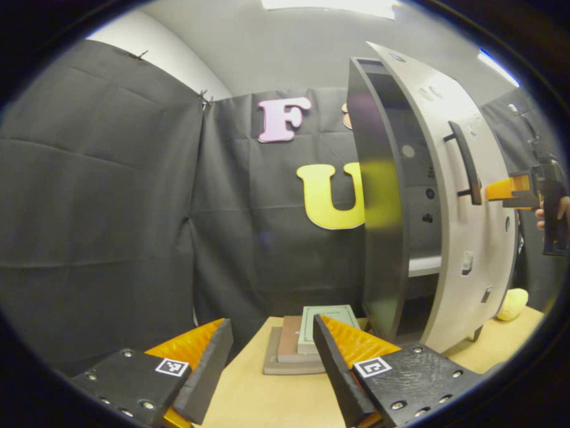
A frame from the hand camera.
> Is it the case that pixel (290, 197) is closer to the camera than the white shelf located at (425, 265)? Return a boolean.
False
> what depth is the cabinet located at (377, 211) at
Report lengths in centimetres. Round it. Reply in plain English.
From where the picture was taken, the cabinet located at (377, 211) is about 52 cm away.
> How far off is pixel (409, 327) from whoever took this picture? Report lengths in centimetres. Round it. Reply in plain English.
The camera is separated from pixel (409, 327) by 40 cm.
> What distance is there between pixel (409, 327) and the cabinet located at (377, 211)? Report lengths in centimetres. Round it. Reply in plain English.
Taking depth into account, pixel (409, 327) and the cabinet located at (377, 211) are 40 cm apart.
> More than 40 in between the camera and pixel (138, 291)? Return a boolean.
False
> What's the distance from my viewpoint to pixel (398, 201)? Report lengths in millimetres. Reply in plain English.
The range from the camera to pixel (398, 201) is 357 mm.
